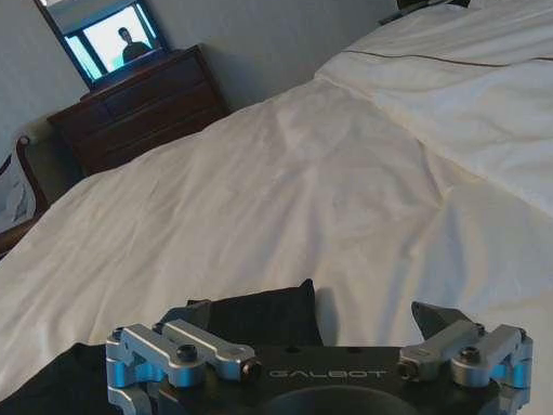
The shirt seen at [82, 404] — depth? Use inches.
19.1 in
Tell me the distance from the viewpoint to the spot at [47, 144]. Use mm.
3063 mm
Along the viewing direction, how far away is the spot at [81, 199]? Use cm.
143.9 cm
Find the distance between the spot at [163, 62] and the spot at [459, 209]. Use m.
2.803 m
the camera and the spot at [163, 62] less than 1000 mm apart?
no
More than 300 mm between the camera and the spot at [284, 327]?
yes
